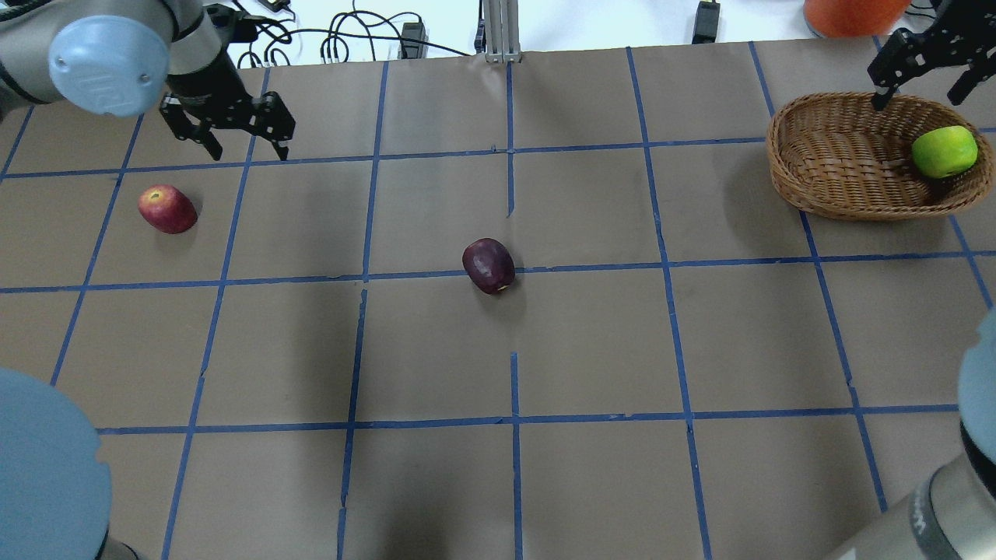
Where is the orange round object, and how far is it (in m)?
(833, 19), 1.102 m
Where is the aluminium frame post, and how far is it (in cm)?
(500, 17), 97.3 cm
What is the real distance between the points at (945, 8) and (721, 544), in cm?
66.8
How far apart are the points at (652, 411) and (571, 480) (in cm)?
15.2
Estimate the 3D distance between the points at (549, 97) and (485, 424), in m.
0.62
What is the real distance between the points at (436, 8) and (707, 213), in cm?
79.0
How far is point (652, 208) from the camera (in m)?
0.91
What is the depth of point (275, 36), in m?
1.22
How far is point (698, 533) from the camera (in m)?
0.71
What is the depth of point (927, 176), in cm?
89.0
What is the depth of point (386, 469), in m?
0.77
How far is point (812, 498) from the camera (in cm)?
72.4
